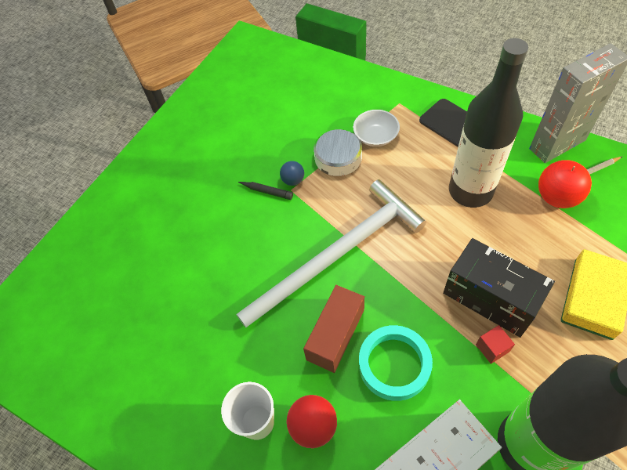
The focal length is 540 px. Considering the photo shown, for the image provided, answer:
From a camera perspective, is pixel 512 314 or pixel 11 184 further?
pixel 11 184

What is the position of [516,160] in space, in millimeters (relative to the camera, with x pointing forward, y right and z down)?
(952, 355, -130)

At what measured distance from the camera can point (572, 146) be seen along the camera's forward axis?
37.53 inches

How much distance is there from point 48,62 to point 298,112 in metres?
1.843

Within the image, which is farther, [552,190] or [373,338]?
[552,190]

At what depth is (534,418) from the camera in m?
0.572

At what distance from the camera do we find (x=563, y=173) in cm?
84.6

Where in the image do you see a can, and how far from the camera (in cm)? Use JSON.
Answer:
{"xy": [338, 153], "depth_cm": 94.2}

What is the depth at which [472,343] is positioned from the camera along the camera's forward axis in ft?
2.586

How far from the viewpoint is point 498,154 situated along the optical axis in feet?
2.594

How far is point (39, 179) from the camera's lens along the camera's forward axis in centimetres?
205.4

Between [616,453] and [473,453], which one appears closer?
[473,453]

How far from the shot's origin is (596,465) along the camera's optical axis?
4.679 ft

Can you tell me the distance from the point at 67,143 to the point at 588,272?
1.967m

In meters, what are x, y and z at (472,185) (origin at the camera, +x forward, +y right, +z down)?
(0.858, 0.251, -0.079)

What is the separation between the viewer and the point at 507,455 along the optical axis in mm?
686

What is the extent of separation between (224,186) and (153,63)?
0.888 metres

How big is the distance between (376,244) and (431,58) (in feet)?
5.266

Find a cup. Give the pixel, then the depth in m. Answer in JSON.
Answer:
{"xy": [248, 410], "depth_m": 0.756}

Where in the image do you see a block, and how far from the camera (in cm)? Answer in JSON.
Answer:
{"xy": [334, 328], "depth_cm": 75.9}

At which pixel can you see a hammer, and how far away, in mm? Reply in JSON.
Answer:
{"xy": [336, 250], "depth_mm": 855}
